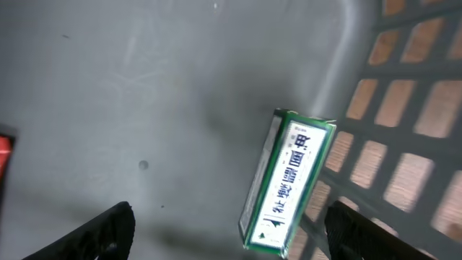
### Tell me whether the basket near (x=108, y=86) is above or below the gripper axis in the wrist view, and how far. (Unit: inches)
Up 1.3 inches.

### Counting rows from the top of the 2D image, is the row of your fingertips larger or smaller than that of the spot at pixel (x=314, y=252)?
Smaller.

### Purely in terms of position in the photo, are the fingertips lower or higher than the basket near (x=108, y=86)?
Lower.

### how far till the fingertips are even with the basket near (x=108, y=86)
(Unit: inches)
2.8 inches.

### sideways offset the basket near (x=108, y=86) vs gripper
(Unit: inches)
Left 3.0 inches.

